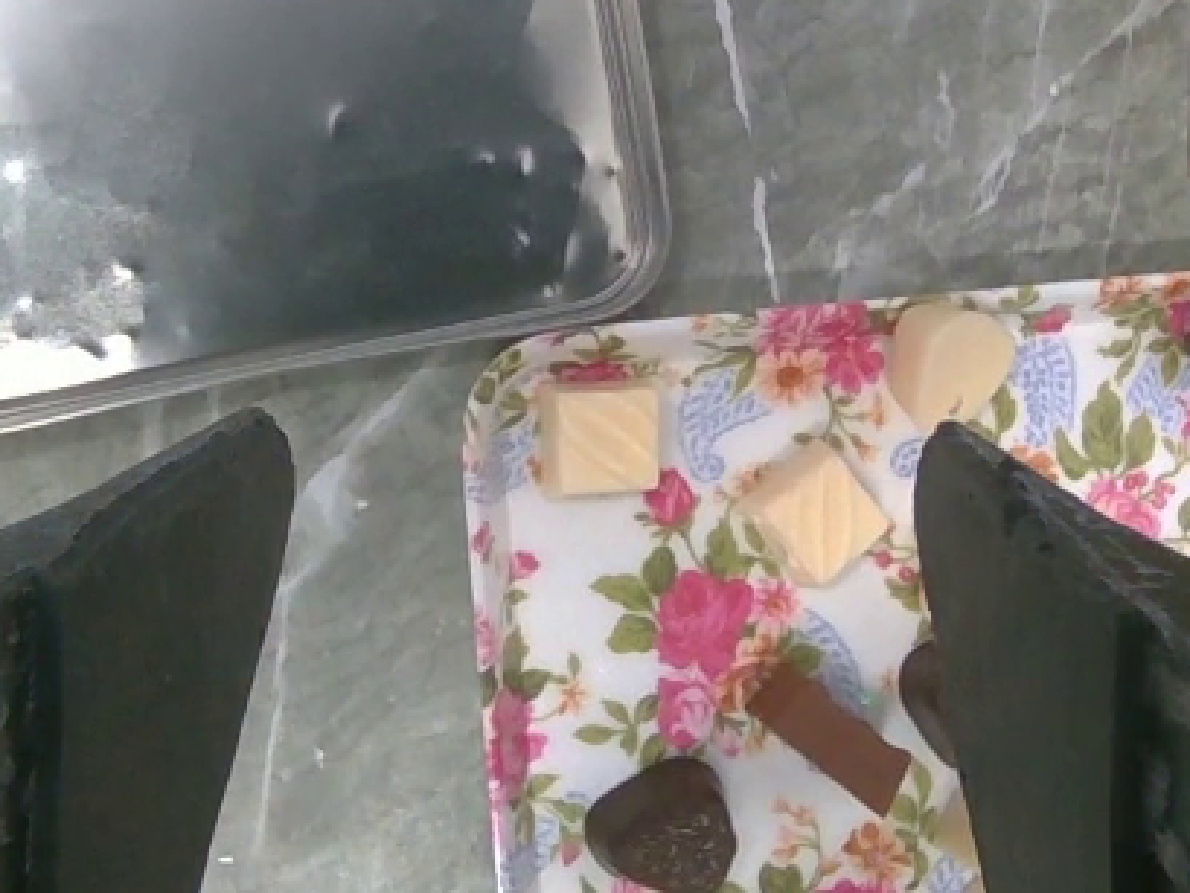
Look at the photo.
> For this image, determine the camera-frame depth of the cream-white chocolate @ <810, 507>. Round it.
About 30cm.
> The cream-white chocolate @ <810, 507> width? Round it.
About 3cm.
